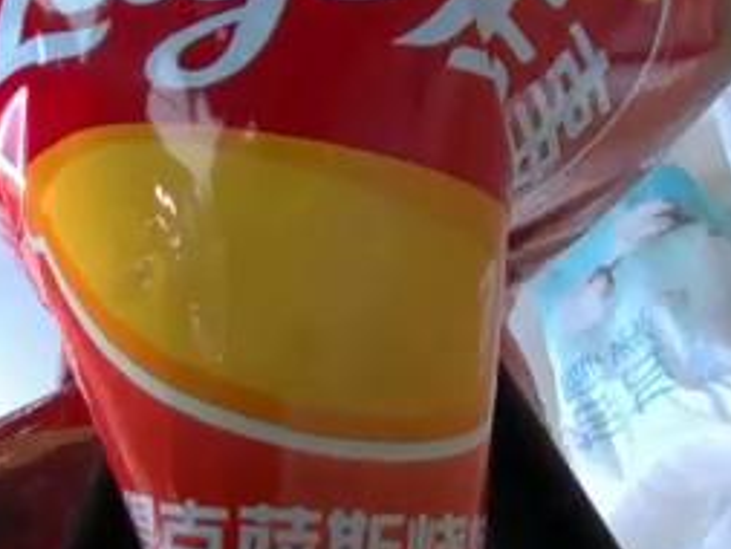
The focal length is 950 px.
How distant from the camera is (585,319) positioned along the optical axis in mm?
485

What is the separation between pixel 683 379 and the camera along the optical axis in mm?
398

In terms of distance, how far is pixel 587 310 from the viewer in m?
0.486

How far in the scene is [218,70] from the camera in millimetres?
64

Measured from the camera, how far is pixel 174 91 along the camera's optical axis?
0.065 m

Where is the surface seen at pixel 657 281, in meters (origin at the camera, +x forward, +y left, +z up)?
(0.453, -0.131, -0.005)

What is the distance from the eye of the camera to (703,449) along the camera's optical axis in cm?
38.4

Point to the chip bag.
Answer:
[275,278]

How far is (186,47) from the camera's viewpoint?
6.5cm

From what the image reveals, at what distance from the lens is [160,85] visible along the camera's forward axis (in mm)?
65
